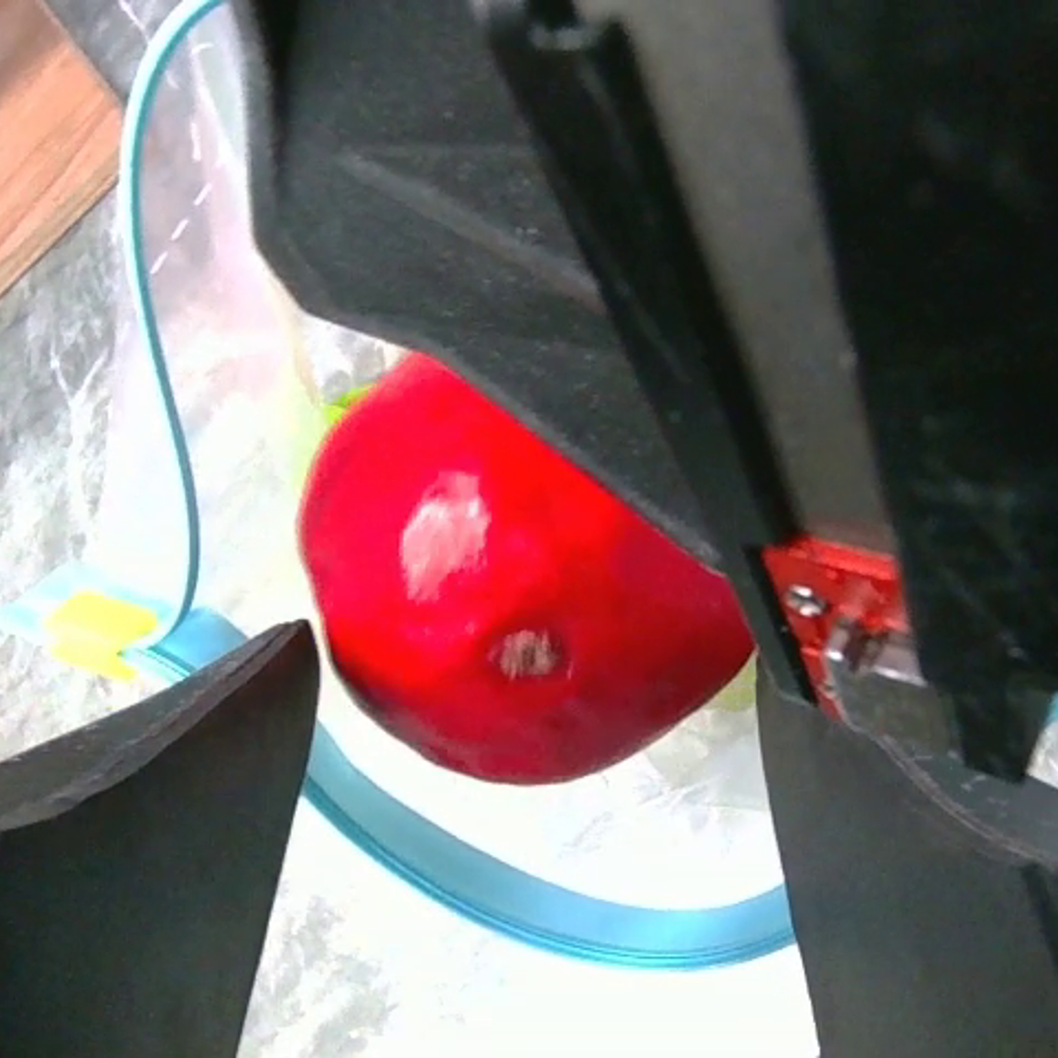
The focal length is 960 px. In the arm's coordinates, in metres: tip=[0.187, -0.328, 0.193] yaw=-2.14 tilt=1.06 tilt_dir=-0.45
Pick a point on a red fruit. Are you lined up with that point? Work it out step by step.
Red fruit: pixel (519, 583)
Spot straight below the gripper: (538, 646)
Gap right in the picture ≈ 0.004 m
Gap up in the picture ≈ 0.007 m
Picture right, in the arm's axes = (cos(yaw), sin(yaw)) = (cos(-2.14), sin(-2.14)) = (-0.539, -0.842)
Picture up, in the arm's axes = (-sin(yaw), cos(yaw)) = (0.842, -0.539)
Move = gap right * picture right + gap up * picture up = 0.004 * (-0.539, -0.842) + 0.007 * (0.842, -0.539) = (0.004, -0.007) m
New position = tip + move = (0.187, -0.328) + (0.004, -0.007) = (0.191, -0.335) m
Length of the move = sqrt(0.004^2 + (-0.007)^2) = 0.008 m
Lined up (within 0.02 m)? 0.008 < 0.02, so yes
